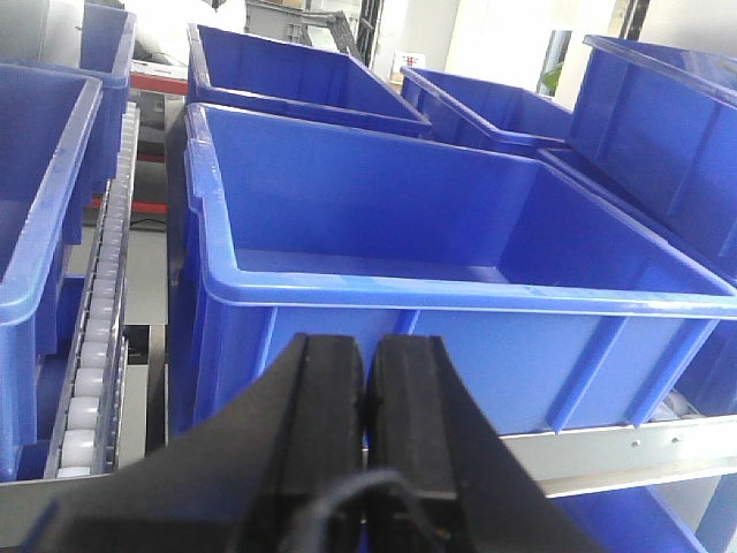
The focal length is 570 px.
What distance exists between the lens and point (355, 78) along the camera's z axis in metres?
1.16

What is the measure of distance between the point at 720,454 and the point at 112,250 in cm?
76.1

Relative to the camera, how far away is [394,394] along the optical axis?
94mm

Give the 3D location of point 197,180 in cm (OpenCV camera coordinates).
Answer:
(-11.8, -5.4, 42.9)

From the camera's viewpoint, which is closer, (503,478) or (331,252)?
(503,478)

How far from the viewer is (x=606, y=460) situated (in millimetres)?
593

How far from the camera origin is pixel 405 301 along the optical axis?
389mm

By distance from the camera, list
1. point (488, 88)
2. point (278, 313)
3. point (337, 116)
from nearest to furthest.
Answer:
point (278, 313), point (337, 116), point (488, 88)

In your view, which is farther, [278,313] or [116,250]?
[116,250]

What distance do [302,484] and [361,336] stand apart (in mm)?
331

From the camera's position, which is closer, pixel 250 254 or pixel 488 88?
pixel 250 254

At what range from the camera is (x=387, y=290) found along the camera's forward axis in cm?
38.0

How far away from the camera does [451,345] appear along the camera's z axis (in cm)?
44.0

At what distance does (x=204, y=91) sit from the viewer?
0.74m

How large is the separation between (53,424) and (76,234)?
220mm

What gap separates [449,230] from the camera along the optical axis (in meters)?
0.77

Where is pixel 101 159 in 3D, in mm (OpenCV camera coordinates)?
(-338, -123, 765)

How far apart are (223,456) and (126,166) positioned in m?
0.93

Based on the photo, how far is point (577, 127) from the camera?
0.94 meters

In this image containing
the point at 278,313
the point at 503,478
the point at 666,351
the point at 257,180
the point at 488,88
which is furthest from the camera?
the point at 488,88

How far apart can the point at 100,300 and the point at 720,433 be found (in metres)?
0.70

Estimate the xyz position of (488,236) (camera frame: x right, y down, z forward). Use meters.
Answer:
(0.187, -0.021, 0.795)

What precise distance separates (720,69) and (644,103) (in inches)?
5.07
